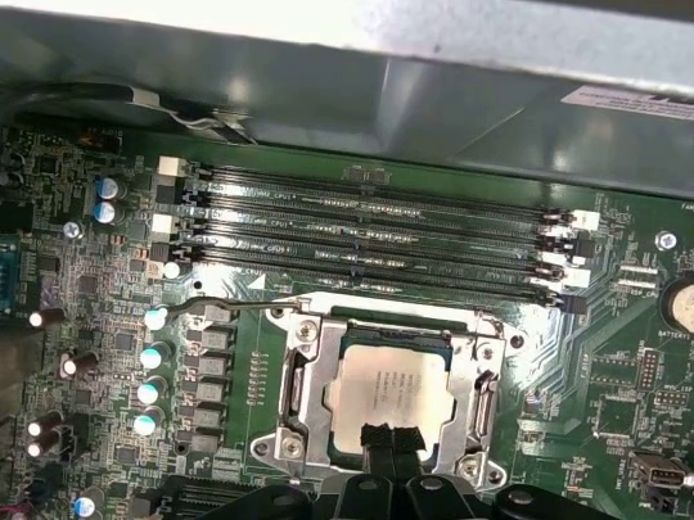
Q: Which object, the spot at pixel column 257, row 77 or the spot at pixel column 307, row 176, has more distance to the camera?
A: the spot at pixel column 307, row 176
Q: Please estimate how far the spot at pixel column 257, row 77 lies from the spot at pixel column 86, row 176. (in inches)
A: 4.5 inches
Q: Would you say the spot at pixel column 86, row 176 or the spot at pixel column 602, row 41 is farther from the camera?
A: the spot at pixel column 86, row 176
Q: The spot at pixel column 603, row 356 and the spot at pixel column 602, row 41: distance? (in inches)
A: 7.3 inches
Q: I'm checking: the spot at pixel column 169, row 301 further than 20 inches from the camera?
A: no
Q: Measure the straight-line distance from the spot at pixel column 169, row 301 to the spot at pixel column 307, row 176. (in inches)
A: 2.9 inches
